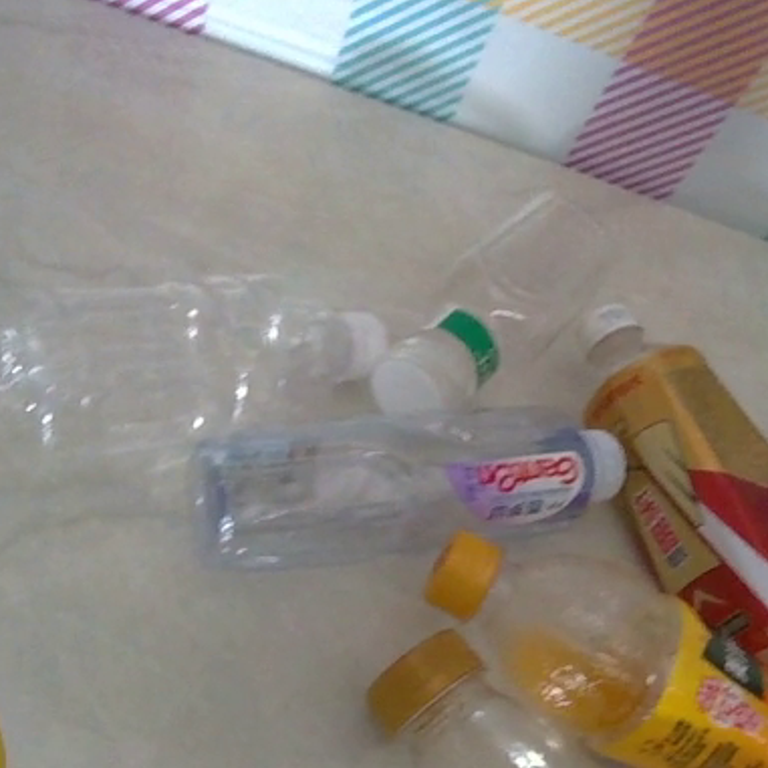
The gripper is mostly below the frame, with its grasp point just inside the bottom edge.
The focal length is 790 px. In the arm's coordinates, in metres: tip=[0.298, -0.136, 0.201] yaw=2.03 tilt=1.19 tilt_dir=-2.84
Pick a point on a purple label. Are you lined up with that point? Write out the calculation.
Purple label: at (519, 482)
Going straight down, the gripper lands: below the image
Offset right in the image ≈ 0.100 m
Offset up in the image ≈ 0.149 m
Image right, in the arm's axes = (cos(yaw), sin(yaw)) = (cos(2.03), sin(2.03)) = (-0.443, 0.896)
Image up, in the arm's axes = (-sin(yaw), cos(yaw)) = (-0.896, -0.443)
Move = offset right · image right + offset up · image up = 0.100 · (-0.443, 0.896) + 0.149 · (-0.896, -0.443) = (-0.178, 0.024) m
Target = tip + move = (0.298, -0.136) + (-0.178, 0.024) = (0.120, -0.112) m
Length of the move = √((-0.178)² + 0.024²) = 0.180 m
Lined up (within 0.02 m)? 0.180 ≥ 0.02, so no
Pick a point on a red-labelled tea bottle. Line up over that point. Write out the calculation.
Red-labelled tea bottle: at (694, 470)
Going straight down, the gripper lands: below the image
Offset right in the image ≈ 0.182 m
Offset up in the image ≈ 0.170 m
Image right, in the arm's axes = (cos(yaw), sin(yaw)) = (cos(2.03), sin(2.03)) = (-0.443, 0.896)
Image up, in the arm's axes = (-sin(yaw), cos(yaw)) = (-0.896, -0.443)
Move = offset right · image right + offset up · image up = 0.182 · (-0.443, 0.896) + 0.170 · (-0.896, -0.443) = (-0.233, 0.088) m
Target = tip + move = (0.298, -0.136) + (-0.233, 0.088) = (0.065, -0.048) m
Length of the move = √((-0.233)² + 0.088²) = 0.249 m
Lined up before the move (within 0.02 m)? 0.249 ≥ 0.02, so no
